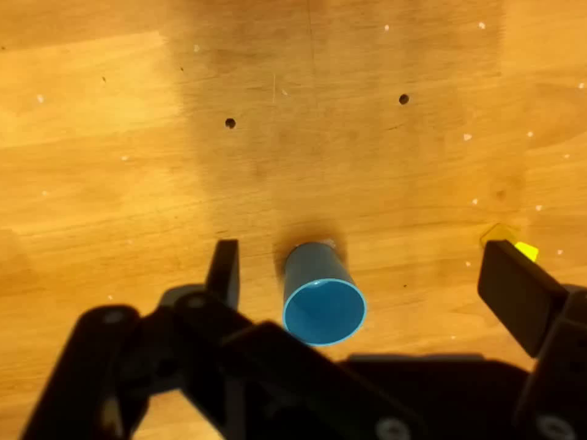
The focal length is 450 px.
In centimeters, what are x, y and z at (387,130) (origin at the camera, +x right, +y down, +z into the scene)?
(8.9, -8.5, 42.8)

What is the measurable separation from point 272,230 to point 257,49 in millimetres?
176

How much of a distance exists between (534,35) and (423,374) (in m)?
0.412

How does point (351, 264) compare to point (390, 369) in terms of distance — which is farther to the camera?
point (351, 264)

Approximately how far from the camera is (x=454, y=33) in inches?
15.59

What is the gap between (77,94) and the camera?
1.265 ft

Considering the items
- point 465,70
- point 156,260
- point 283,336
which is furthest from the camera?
point 156,260

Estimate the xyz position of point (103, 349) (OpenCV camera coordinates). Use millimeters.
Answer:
(-40, 27, 93)

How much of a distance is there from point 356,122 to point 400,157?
0.058m

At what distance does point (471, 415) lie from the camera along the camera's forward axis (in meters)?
0.083

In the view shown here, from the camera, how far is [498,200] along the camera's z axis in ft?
1.550

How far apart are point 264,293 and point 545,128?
330 millimetres

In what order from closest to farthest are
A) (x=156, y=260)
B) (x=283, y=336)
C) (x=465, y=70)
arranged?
(x=283, y=336), (x=465, y=70), (x=156, y=260)

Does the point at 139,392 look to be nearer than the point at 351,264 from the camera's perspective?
Yes

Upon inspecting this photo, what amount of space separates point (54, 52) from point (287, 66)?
19.6cm

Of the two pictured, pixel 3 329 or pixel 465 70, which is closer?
pixel 465 70

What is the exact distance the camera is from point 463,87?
41.7 centimetres

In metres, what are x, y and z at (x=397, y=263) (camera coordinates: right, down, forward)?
(0.114, 0.048, 0.495)

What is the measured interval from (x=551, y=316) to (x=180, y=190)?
1.191 feet

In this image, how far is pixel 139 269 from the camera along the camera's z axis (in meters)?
0.468

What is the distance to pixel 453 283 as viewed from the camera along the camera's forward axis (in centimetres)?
51.4

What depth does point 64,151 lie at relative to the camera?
406mm

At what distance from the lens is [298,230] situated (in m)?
0.466
